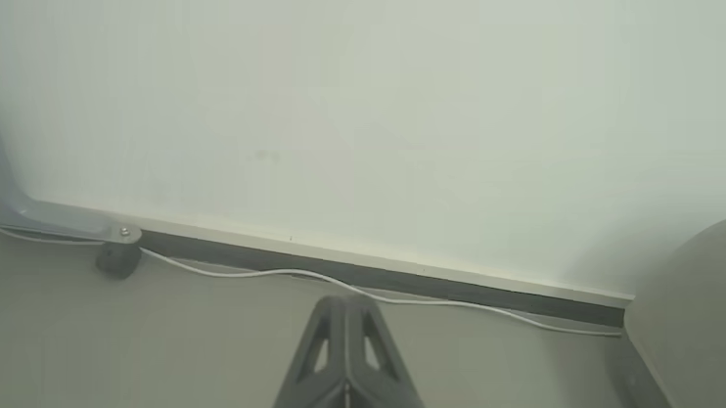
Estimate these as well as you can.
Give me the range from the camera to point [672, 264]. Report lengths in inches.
25.5

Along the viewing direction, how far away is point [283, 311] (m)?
0.729

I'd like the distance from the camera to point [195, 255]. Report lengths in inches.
30.6

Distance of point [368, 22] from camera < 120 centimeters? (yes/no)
Yes

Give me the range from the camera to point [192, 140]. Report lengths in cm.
68.4

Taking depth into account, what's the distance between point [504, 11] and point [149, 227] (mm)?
586

